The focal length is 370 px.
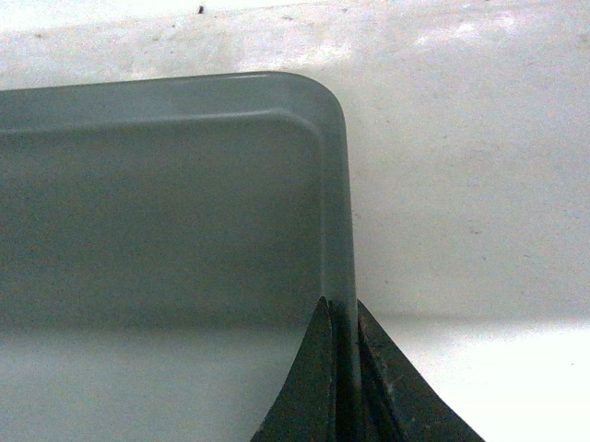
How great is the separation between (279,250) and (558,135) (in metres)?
0.124

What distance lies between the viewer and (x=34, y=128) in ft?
0.611

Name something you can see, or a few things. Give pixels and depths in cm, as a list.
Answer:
- tray (167, 203): 14.5 cm

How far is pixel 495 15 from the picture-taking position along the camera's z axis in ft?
0.673

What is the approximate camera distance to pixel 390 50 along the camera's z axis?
0.647 feet

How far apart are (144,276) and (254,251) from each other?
38 millimetres

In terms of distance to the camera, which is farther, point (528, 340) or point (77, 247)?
point (77, 247)

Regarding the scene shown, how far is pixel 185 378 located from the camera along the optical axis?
102 mm

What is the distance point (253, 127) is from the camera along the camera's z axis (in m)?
0.170

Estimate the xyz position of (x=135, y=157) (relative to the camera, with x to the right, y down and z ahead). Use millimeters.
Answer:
(-75, -32, 165)

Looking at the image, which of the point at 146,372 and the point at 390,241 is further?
the point at 390,241

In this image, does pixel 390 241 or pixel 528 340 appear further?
pixel 390 241

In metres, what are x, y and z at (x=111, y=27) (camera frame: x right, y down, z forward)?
(-0.130, -0.136, 0.249)

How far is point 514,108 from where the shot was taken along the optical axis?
0.163 metres

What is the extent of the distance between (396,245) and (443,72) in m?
0.107

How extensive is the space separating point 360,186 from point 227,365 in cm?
8.0

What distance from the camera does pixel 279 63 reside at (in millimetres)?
200

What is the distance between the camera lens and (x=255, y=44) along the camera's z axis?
21.6 centimetres
